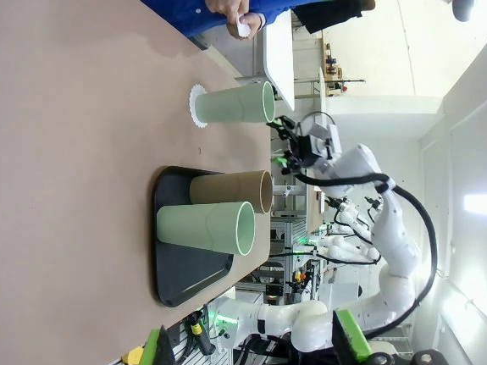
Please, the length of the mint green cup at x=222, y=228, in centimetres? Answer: The real-world length of the mint green cup at x=222, y=228 comes to approximately 16.2 centimetres.
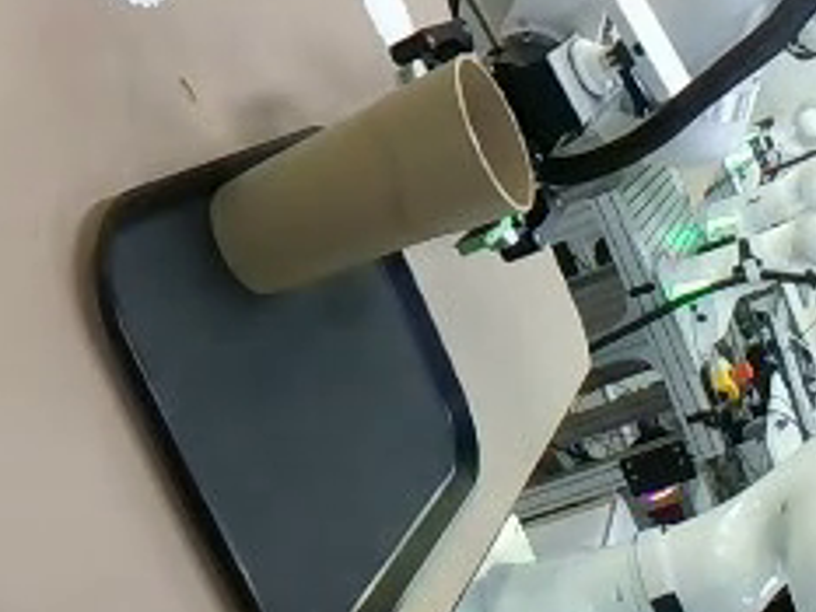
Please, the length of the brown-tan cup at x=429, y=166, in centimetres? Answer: The real-world length of the brown-tan cup at x=429, y=166 comes to approximately 16.8 centimetres.
